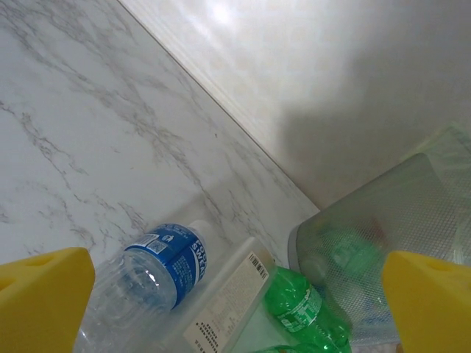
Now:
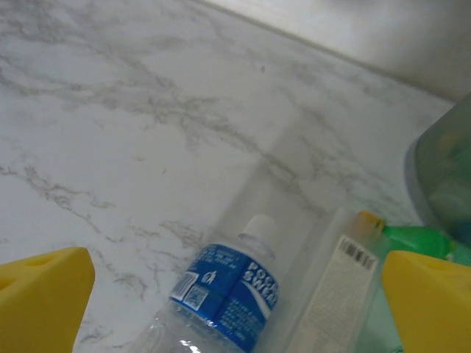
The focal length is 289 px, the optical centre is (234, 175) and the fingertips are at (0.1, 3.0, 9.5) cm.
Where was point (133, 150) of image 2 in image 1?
[113, 142]
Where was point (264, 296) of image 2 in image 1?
[200, 265]
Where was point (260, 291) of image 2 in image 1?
[199, 260]
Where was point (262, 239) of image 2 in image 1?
[201, 234]
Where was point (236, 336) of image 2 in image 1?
[179, 281]
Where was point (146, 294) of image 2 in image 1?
[93, 250]
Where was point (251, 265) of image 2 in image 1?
[197, 241]
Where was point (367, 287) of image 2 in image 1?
[260, 289]
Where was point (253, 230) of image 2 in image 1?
[196, 226]
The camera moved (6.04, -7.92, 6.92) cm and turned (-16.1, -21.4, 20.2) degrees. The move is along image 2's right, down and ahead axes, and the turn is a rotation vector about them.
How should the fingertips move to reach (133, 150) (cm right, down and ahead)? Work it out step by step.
Match in image 1: (113, 142)
Lens distortion: small
Without the rotation = (113, 142) rotated by (16.1, 21.4, -20.2) degrees = (205, 88)
Parallax in x = 205 − 133 = 72 px
Pixels from centre = 205 − 234 = -29 px
Depth = (focal length × move right − pixels from centre × move ahead) ÷ parallax = (289 × 6.04 − (-29) × 6.92) ÷ 72 = (1745.56 − (-200.68)) ÷ 72 = 1946.24 ÷ 72 = 27.0 cm
Right of the camera = (x − centre x) × depth ÷ focal length = (133 − 234) × 27.0 ÷ 289 = -9.4 cm
Down from the camera = (y − centre y) × depth ÷ focal length = (150 − 175) × 27.0 ÷ 289 = -2.3 cm
From the fingertips = (right, down, depth) − fingertips = (-9.4, -2.3, 27.0) − (0.1, 3.0, 9.5) = (-9.5, -5.3, 17.5) cm
Between the fingers? no
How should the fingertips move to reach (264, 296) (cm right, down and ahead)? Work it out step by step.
Match in image 1: (200, 265)
Lens distortion: small
Without the rotation = (200, 265) rotated by (16.1, 21.4, -20.2) degrees = (327, 171)
Parallax in y = 171 − 296 = -125 px
Pixels from centre = 171 − 175 = -4 px
Depth = (focal length × move down − pixels from centre × move ahead) ÷ parallax = (289 × (-7.92) − (-4) × 6.92) ÷ (-125) = (-2288.88 − (-27.68)) ÷ (-125) = -2261.2 ÷ (-125) = 18.1 cm
Right of the camera = (x − centre x) × depth ÷ focal length = (264 − 234) × 18.1 ÷ 289 = 1.9 cm
Down from the camera = (y − centre y) × depth ÷ focal length = (296 − 175) × 18.1 ÷ 289 = 7.6 cm
From the fingertips = (right, down, depth) − fingertips = (1.9, 7.6, 18.1) − (0.1, 3.0, 9.5) = (1.8, 4.6, 8.6) cm
Between the fingers? no
